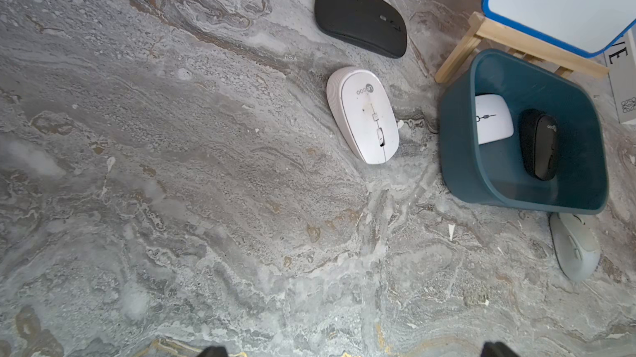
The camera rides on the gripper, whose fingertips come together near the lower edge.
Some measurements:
the grey-white mouse @ x=577, y=249 ahead of fingertips along the tool axis:
0.238 meters
Up/down to aim the jaws at the dark mouse @ x=354, y=16 (camera frame):
up
lateral move to align with the white mouse @ x=357, y=96:
0.003 meters right
the white mouse @ x=357, y=96 vertical alignment error from the tool axis, hand camera:
0.046 meters up
sideways alignment to the grey-white mouse @ x=577, y=249:
0.300 meters right
